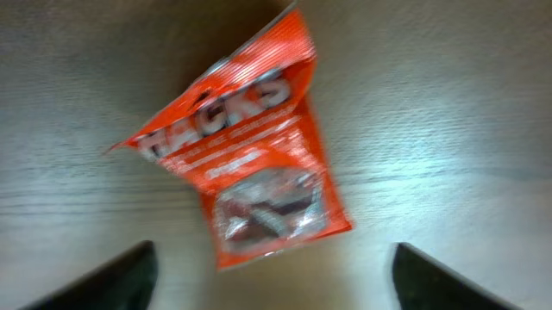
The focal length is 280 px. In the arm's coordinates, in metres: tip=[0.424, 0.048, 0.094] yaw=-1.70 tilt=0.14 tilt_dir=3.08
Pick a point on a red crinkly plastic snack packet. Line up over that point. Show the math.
Red crinkly plastic snack packet: pixel (233, 138)
Where the gripper would land: (272, 123)
Error right in the image ≈ -0.021 m
Error up in the image ≈ 0.008 m (as if seen from straight overhead; perspective puts the point's pixel below the landing spot)
Image right, in the arm's axes = (cos(yaw), sin(yaw)) = (cos(-1.70), sin(-1.70)) = (-0.129, -0.992)
Image up, in the arm's axes = (-sin(yaw), cos(yaw)) = (0.992, -0.129)
Move = error right × image right + error up × image up = -0.021 × (-0.129, -0.992) + 0.008 × (0.992, -0.129) = (0.011, 0.020) m
Target = tip + move = (0.424, 0.048) + (0.011, 0.020) = (0.435, 0.068) m
Length of the move = √(0.011² + 0.020²) = 0.023 m
Already lined up (within 0.02 m)? 0.023 ≥ 0.02, so no
